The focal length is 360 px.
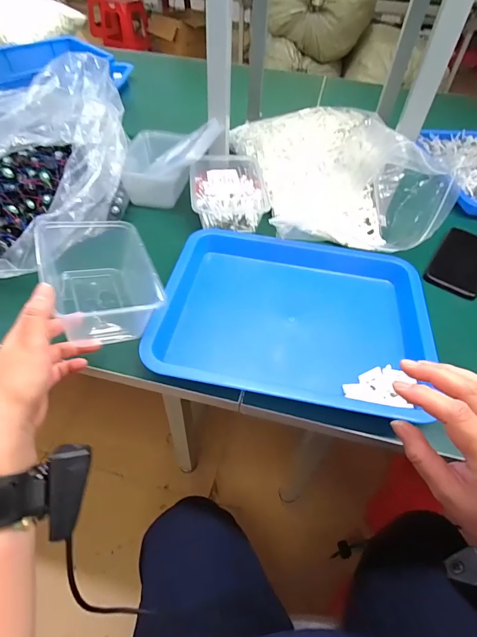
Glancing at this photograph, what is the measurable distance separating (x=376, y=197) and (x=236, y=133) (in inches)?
12.69

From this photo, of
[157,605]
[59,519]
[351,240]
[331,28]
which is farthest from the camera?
[331,28]

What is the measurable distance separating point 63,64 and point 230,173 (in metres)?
0.28

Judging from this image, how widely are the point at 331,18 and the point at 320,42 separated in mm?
106

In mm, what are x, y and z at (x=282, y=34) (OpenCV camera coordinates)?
(220, -1409, 1772)

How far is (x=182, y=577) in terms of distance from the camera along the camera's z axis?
490 millimetres

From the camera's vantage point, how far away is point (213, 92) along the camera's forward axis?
56.2 cm

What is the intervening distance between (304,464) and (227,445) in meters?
0.23

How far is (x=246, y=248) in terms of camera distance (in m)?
0.55

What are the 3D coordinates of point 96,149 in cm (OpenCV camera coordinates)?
(-20.2, -24.1, 50.8)

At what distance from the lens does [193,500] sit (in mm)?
551

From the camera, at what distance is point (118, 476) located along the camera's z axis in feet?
3.32

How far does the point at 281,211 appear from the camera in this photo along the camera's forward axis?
0.60m

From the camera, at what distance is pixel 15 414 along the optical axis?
27.9cm

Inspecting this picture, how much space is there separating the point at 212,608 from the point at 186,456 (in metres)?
0.43

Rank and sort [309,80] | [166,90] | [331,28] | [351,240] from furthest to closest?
[331,28]
[166,90]
[309,80]
[351,240]

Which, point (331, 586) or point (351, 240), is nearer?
point (351, 240)

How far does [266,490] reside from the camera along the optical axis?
1026mm

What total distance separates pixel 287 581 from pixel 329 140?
1.07 m

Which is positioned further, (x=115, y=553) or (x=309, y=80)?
(x=309, y=80)

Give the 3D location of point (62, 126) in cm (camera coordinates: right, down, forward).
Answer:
(-27.1, -29.7, 55.1)

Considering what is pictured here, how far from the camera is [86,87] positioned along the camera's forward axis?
521 millimetres

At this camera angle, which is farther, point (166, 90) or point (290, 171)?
point (166, 90)
